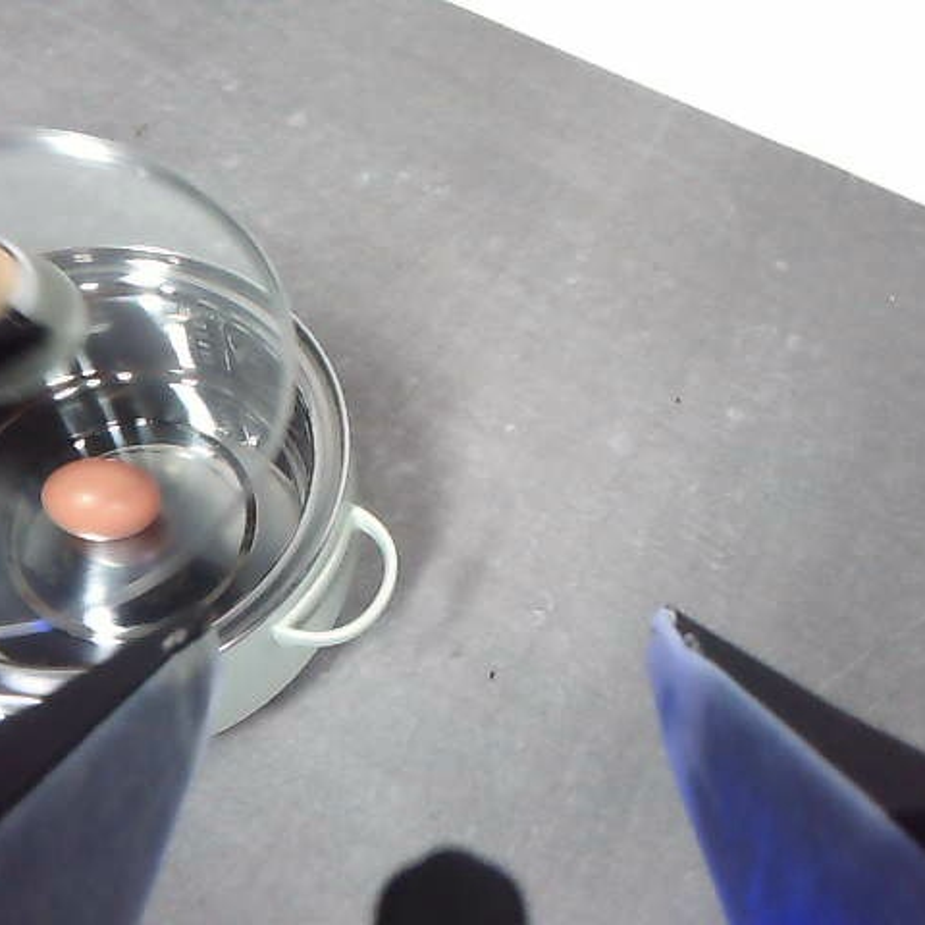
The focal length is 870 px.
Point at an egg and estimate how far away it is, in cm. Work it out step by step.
Position in the image: (99, 500)
Endpoints: (101, 459), (101, 540)
Apparent size = 540 − 459 = 81 px
Real size ≈ 4.2 cm
Depth = focal length × real size / apparent size = 870 × 4.2 / 81 = 45.1 cm
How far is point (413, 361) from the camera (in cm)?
59.8
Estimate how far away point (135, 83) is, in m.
0.696
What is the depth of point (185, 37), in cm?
72.7
